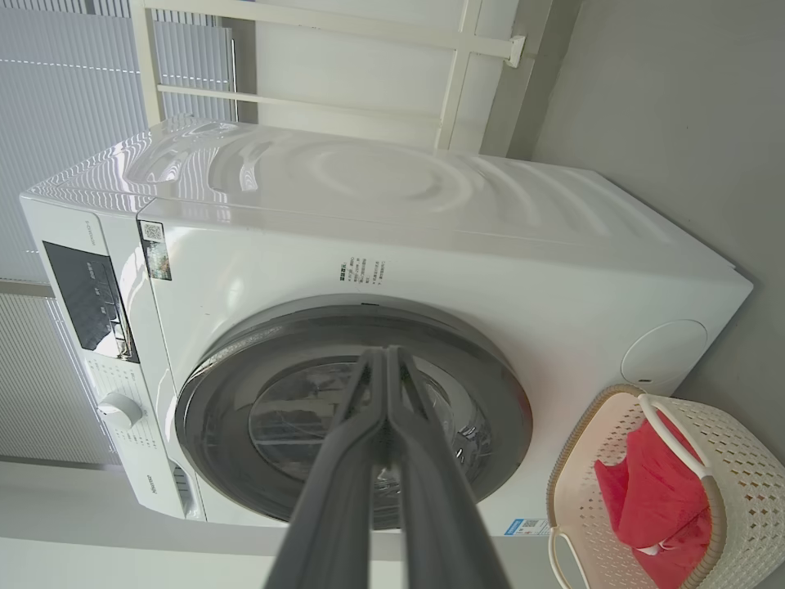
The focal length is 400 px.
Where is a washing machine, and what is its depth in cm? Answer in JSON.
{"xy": [259, 250], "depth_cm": 41.5}
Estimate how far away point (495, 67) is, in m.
1.099
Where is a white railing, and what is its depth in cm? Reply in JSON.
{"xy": [459, 39], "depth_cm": 98.5}
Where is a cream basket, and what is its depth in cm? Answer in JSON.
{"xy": [756, 500], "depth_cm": 34.3}
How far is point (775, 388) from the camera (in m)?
0.443
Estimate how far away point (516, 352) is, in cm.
47.1
